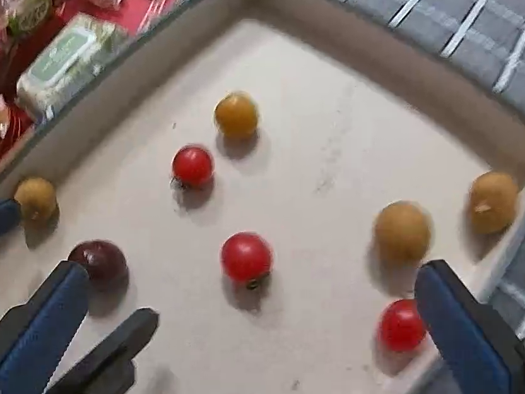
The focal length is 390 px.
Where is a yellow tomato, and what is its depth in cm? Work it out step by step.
Location: (236, 115)
Endpoints: (236, 92), (236, 139)
Apparent size = 139 - 92 = 47 px
True size ≈ 2.3 cm
Depth = focal length × true size / apparent size = 390 × 2.3 / 47 = 19.1 cm
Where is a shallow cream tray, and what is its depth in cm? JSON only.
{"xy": [260, 386], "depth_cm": 14.5}
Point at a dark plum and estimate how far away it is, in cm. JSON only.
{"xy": [100, 261], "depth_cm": 15.8}
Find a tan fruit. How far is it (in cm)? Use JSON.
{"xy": [35, 197], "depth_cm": 17.9}
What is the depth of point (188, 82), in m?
0.221
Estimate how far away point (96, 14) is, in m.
0.555
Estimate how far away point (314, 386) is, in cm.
14.2
